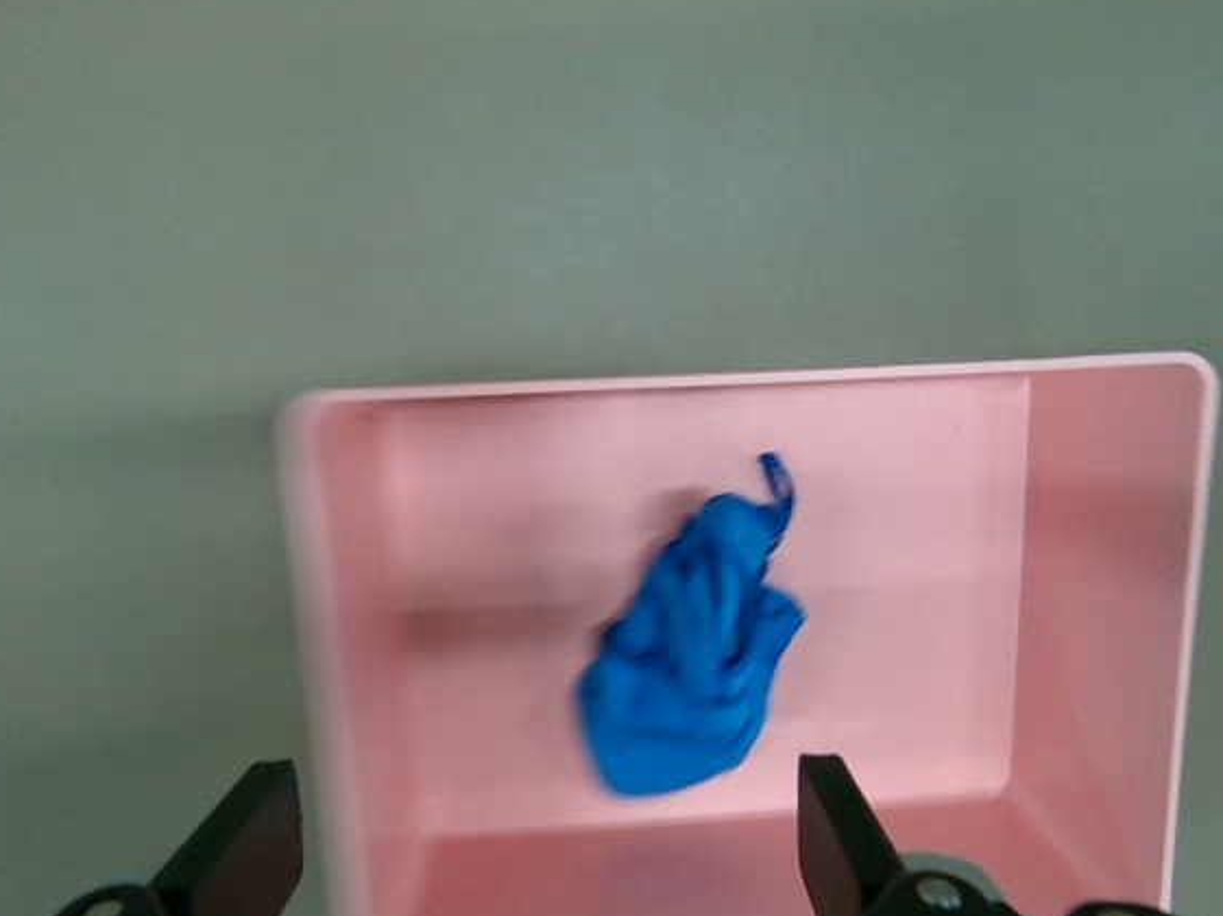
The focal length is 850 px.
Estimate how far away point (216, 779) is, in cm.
39.8
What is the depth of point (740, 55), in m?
0.35
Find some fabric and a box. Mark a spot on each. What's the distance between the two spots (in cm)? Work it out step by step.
Fabric: pixel (674, 690), depth ≈ 37.9 cm
Box: pixel (988, 557), depth ≈ 40.1 cm
Offset across the image ≈ 16.2 cm
Depth offset = 40.1 - 37.9 = 2.2 cm
Straight-line distance = √(offset across the image² + depth offset²) = √(16.2² + 2.2²) = 16.3 cm
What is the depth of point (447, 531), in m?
0.38
